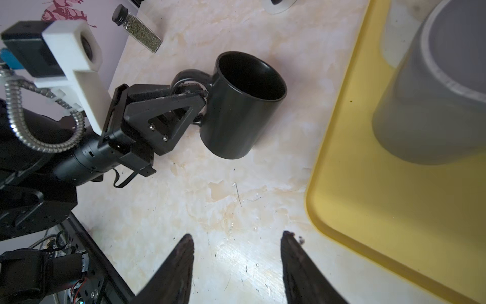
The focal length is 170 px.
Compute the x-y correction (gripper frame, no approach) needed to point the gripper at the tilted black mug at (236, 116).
3 millimetres right / 33 millimetres up.
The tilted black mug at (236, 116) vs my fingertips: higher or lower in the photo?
Higher.
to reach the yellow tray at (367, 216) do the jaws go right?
Yes.
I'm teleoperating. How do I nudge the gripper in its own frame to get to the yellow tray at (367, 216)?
136 millimetres right / 52 millimetres down / 61 millimetres forward.
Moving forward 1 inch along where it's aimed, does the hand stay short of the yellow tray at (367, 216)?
Yes.
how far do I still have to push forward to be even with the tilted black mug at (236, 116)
105 millimetres.
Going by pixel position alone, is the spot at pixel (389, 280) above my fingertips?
No.
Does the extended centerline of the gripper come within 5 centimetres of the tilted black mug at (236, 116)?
Yes.
